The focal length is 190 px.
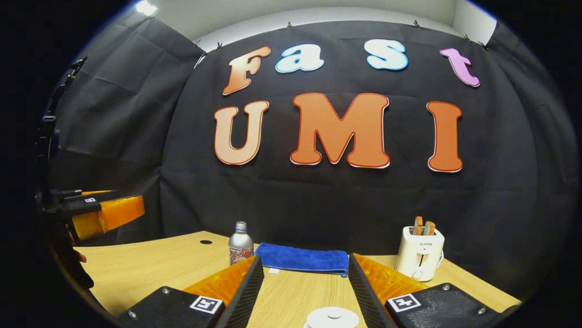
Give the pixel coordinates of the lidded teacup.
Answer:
(331, 323)

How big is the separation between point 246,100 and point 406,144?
2.348ft

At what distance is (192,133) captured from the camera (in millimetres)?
873

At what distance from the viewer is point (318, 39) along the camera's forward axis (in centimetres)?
75.4

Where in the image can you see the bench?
(158,264)

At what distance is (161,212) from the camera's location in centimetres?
77.4

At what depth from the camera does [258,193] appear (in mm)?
738

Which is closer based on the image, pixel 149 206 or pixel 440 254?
pixel 440 254

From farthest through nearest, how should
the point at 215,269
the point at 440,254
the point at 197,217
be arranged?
the point at 197,217, the point at 215,269, the point at 440,254

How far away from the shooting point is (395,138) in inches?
22.73

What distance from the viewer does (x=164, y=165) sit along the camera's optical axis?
0.841 metres

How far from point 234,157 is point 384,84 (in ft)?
2.384

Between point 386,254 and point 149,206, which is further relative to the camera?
point 149,206

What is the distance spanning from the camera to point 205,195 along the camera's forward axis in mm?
828

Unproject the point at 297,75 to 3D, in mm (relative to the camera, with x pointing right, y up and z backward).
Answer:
(25, 460, -743)

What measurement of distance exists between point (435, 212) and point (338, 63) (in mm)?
816

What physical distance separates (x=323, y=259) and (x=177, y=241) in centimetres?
62.7

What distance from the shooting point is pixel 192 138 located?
2.854ft

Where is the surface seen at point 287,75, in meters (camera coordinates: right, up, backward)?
(-0.022, 0.466, -0.759)
